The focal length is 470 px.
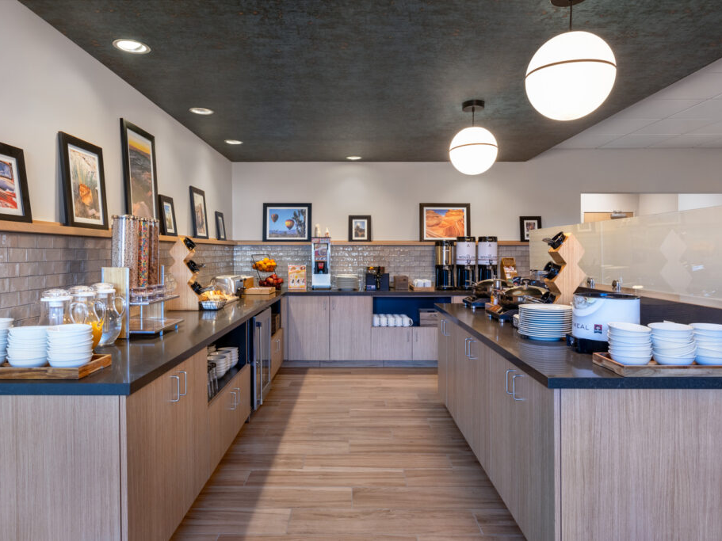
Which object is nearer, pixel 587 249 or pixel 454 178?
pixel 587 249

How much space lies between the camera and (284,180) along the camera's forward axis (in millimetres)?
6307

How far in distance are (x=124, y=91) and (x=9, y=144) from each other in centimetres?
129

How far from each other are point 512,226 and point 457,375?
3.54m

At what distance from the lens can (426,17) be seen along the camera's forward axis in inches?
98.4

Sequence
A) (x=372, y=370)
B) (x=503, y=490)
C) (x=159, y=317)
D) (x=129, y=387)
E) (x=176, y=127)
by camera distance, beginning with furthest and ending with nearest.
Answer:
1. (x=372, y=370)
2. (x=176, y=127)
3. (x=159, y=317)
4. (x=503, y=490)
5. (x=129, y=387)

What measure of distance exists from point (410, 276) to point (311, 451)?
3523mm

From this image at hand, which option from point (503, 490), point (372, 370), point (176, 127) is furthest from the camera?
point (372, 370)

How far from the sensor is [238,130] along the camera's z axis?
15.3 feet

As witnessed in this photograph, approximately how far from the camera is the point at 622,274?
420 cm

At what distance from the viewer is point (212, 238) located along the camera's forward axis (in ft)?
17.2

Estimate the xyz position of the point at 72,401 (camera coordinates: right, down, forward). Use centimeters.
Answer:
(-97, 44, 155)

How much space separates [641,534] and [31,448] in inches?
84.0

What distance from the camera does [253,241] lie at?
6.26 m

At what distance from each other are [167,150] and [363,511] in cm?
327

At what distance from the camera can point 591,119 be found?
4.33 meters

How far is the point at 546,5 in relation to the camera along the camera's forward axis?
2406mm

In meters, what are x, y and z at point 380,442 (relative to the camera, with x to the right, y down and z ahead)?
(0.14, 1.24, 3.39)

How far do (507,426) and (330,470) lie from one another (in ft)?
4.06

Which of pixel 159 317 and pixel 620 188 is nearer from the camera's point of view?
pixel 159 317

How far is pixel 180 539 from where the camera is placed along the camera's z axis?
2191 millimetres

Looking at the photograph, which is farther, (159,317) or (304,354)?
(304,354)

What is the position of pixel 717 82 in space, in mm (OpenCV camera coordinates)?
(2861, -1508, 3827)
